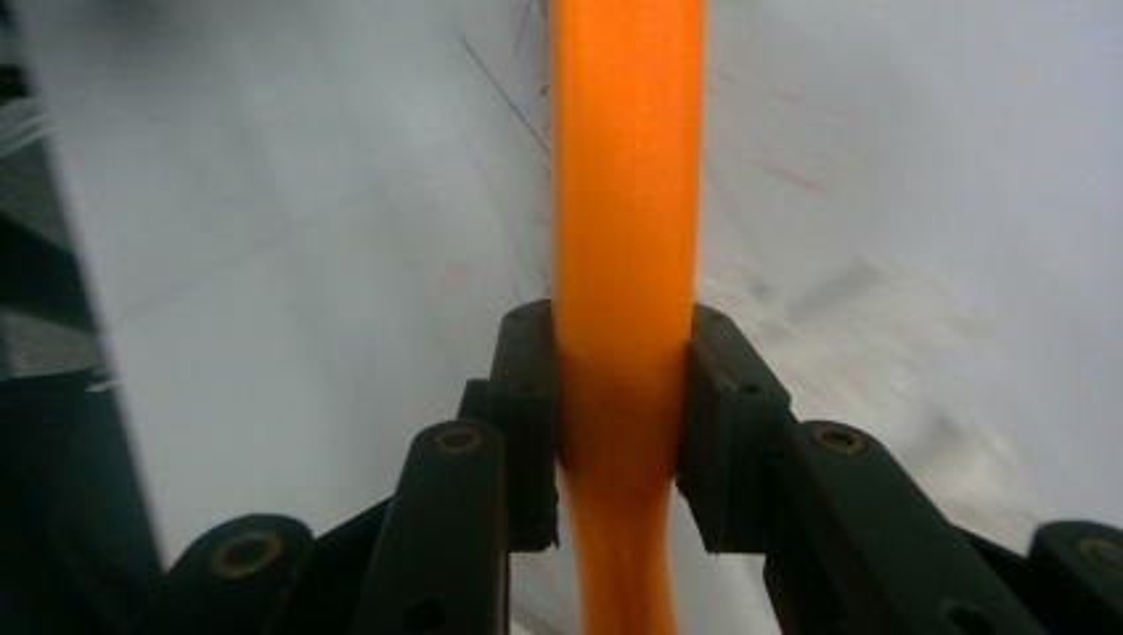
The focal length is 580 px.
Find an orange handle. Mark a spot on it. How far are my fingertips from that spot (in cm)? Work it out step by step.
Where the fingertips would meet: at (606, 350), depth ≈ 11.2 cm
Orange handle: at (626, 41), depth ≈ 8.0 cm
Forward = object depth − fingertip depth = 8.0 − 11.2 = -3.2 cm
Right of the fingertips ≈ 0.0 cm
Down from the fingertips ≈ -4.5 cm
Total distance = √(forward² + right² + down²) = √((-3.2)² + 0.0² + (-4.5)²) = 5.5 cm
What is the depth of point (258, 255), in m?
0.186
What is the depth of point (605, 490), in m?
0.093
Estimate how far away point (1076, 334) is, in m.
0.143
